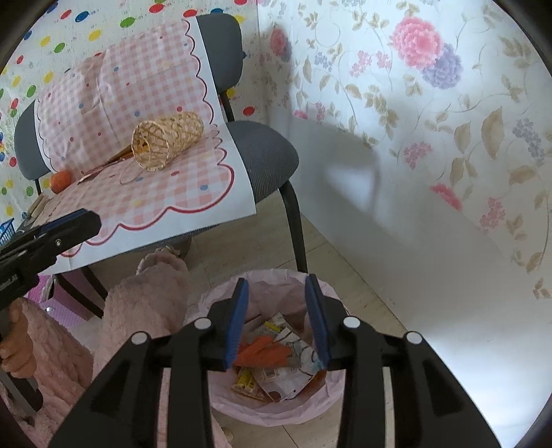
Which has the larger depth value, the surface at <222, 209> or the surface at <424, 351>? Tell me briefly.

Looks like the surface at <222, 209>.

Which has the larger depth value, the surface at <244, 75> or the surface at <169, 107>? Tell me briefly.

Looks like the surface at <244, 75>.

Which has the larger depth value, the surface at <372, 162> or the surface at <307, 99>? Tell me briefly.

Looks like the surface at <307, 99>.

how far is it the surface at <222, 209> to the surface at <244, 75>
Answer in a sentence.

It comes to 71.9 cm.

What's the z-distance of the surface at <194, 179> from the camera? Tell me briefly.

Depth: 26.3 cm.

